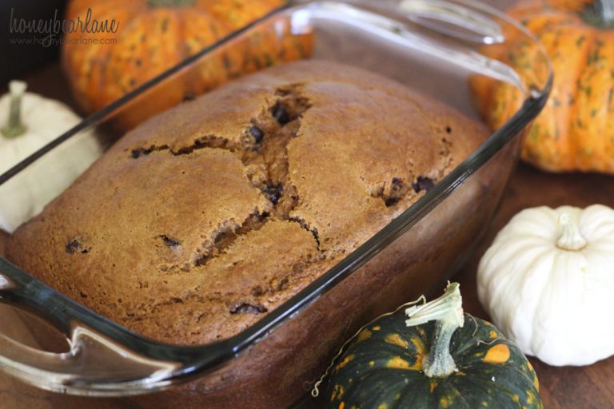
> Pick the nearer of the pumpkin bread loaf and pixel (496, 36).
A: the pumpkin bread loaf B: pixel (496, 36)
A: the pumpkin bread loaf
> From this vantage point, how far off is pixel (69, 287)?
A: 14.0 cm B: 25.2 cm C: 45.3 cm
C: 45.3 cm
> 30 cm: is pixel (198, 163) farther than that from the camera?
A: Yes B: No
A: Yes
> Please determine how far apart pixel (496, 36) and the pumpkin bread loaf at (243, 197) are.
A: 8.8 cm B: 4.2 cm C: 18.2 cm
C: 18.2 cm
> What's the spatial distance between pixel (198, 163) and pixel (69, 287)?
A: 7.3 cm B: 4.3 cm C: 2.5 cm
A: 7.3 cm
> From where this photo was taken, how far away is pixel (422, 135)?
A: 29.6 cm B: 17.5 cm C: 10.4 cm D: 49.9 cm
D: 49.9 cm
